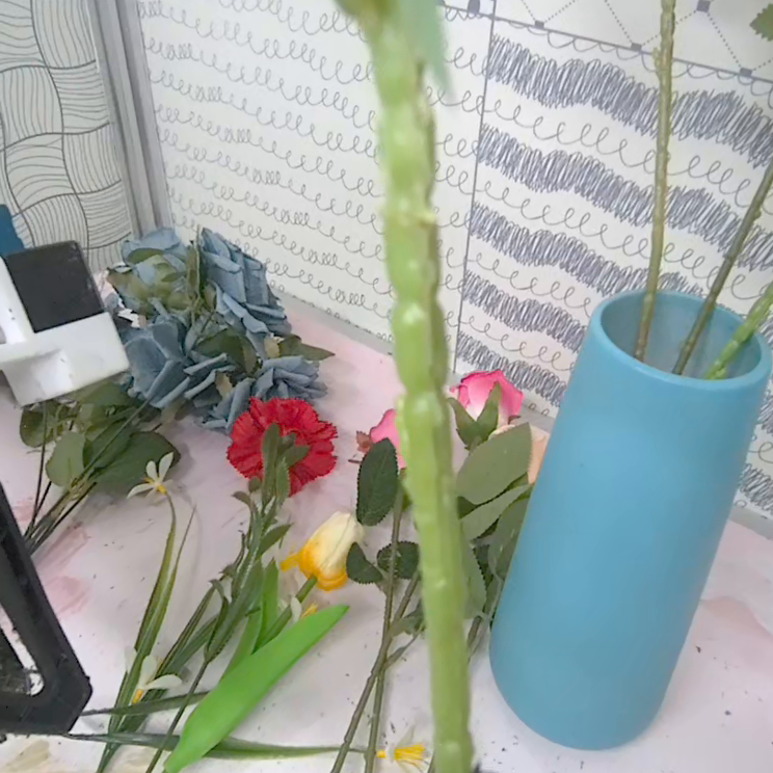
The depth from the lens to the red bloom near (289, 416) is 462 mm.
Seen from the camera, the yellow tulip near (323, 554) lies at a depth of 407 mm.
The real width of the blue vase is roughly 79 mm.
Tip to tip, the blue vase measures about 215 mm.
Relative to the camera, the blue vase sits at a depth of 261 mm.
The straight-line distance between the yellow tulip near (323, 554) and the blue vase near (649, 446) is 216 mm.
